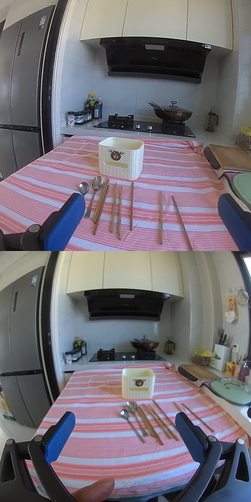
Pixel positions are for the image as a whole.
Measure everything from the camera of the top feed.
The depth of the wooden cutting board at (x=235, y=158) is 62 cm.
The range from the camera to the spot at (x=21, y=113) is 120 cm.
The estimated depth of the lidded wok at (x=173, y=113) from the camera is 114 cm.
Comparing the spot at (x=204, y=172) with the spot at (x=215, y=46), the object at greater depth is the spot at (x=215, y=46).
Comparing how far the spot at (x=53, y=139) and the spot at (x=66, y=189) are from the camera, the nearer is the spot at (x=66, y=189).
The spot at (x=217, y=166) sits 59 cm from the camera.
